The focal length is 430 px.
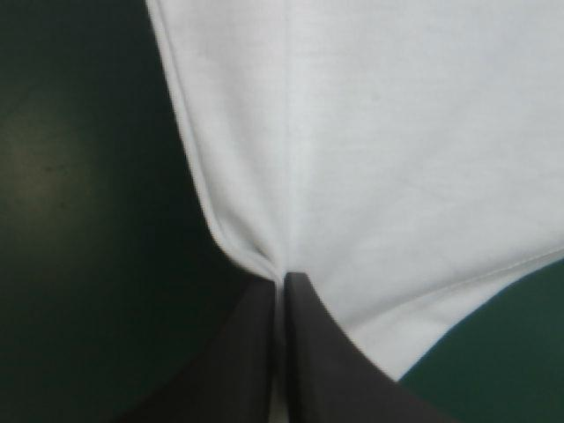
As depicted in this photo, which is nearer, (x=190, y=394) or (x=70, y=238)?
(x=190, y=394)

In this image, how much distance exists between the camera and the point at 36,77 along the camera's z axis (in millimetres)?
140

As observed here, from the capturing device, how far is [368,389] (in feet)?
0.218

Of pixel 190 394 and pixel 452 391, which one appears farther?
pixel 452 391

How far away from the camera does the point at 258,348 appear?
8.0 centimetres

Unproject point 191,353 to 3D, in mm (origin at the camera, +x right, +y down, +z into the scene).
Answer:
(-34, 64, 171)

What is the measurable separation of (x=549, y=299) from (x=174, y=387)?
0.178 metres

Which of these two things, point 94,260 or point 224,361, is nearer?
point 224,361

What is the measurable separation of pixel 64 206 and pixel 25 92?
0.039 metres

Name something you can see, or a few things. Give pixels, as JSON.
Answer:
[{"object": "T-shirt", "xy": [378, 159]}]

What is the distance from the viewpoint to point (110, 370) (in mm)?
168

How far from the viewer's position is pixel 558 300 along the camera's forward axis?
0.617ft

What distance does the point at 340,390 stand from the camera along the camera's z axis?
0.217 feet

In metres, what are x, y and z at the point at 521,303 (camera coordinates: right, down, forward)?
(0.102, 0.048, 0.185)

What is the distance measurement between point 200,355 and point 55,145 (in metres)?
0.101

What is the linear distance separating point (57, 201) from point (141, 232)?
0.029m

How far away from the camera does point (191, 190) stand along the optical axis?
156 millimetres

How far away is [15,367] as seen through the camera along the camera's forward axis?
162 millimetres
